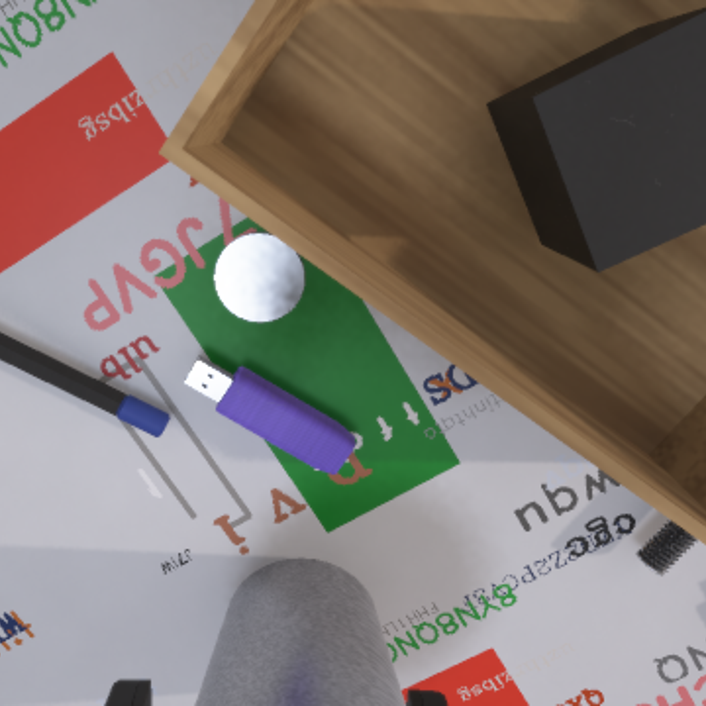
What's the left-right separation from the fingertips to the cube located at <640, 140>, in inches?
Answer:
2.9 in to the right to line up with the cube located at <640, 140>.
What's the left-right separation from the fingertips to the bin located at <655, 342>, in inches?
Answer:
4.2 in to the right to line up with the bin located at <655, 342>.
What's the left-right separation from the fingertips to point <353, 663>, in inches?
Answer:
0.7 in to the right to line up with point <353, 663>.
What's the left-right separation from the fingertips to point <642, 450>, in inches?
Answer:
4.2 in to the right to line up with point <642, 450>.
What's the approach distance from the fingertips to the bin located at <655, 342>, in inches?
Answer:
About 4.0 in along the axis.
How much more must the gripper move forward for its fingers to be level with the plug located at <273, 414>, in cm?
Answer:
Looks like 9.6 cm.
